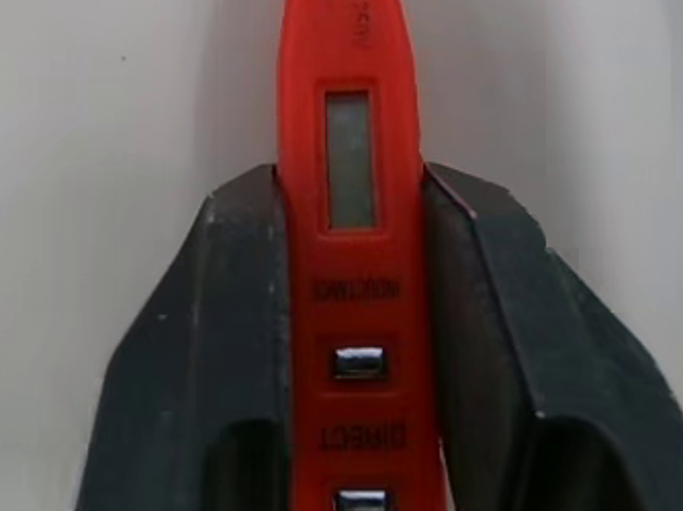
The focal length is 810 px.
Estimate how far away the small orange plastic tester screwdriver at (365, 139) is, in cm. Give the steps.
True size: about 1.5 cm
Endpoints: (281, 143), (418, 138)
Size in the image = sqrt((418 - 281)^2 + (143 - 138)^2) = 137 px
Depth = focal length * true size / size in the image = 810 * 1.5 / 137 = 8.9 cm
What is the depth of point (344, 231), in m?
0.087
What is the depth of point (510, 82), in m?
0.104
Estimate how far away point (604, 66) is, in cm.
10.4
